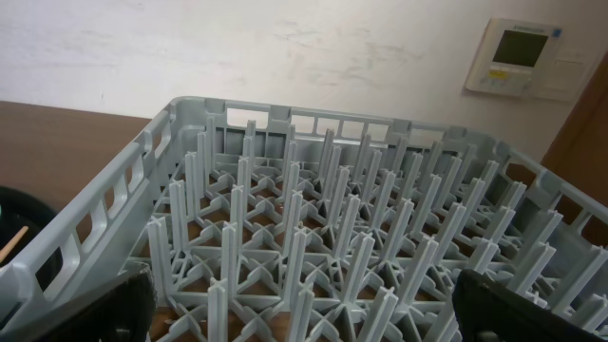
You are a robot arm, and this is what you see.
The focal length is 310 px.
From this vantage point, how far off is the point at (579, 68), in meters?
approx. 0.581 meters

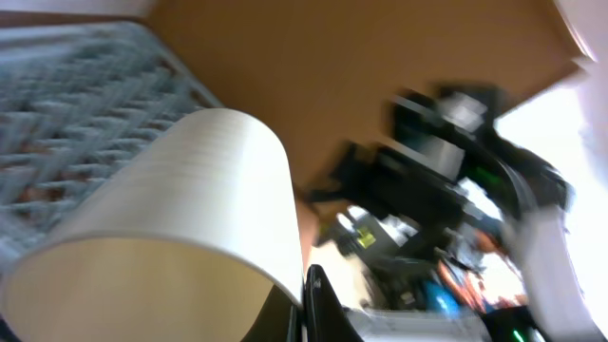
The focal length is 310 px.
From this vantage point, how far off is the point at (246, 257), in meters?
approx. 0.062 meters

